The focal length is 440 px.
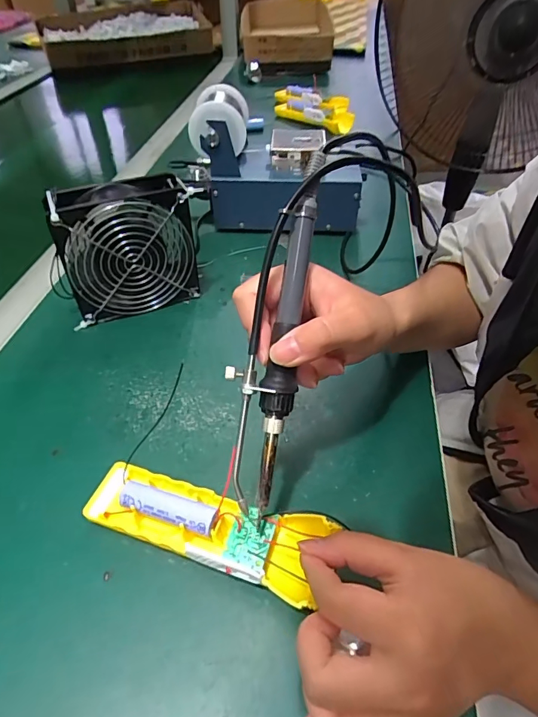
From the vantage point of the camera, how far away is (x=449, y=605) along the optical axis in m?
0.206

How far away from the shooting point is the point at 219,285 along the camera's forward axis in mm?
490

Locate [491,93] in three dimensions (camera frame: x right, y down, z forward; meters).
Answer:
(0.391, -0.466, 0.778)

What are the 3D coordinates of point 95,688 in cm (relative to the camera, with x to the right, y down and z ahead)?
(-9.4, 17.9, 24.0)

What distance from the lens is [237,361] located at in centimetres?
41.9

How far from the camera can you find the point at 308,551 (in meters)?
0.246

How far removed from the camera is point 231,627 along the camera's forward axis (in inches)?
10.33

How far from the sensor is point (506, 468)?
0.317m

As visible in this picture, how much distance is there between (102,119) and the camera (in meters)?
1.168

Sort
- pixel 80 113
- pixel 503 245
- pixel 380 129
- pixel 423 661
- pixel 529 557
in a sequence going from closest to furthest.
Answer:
1. pixel 423 661
2. pixel 529 557
3. pixel 503 245
4. pixel 380 129
5. pixel 80 113

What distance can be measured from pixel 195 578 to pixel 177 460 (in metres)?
0.086

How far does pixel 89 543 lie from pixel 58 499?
0.045 m

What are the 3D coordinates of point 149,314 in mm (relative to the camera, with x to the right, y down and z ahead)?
(-122, -45, 454)

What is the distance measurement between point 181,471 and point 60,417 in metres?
0.120

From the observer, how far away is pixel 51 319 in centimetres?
44.8

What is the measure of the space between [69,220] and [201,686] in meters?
0.343

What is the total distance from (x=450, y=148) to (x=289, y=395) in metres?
0.772

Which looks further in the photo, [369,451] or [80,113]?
[80,113]

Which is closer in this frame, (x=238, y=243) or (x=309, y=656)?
(x=309, y=656)

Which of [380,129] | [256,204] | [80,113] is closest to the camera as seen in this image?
[256,204]

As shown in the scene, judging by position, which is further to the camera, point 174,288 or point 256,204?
point 256,204

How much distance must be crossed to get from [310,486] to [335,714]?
14.3 cm

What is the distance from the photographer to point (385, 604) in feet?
0.668
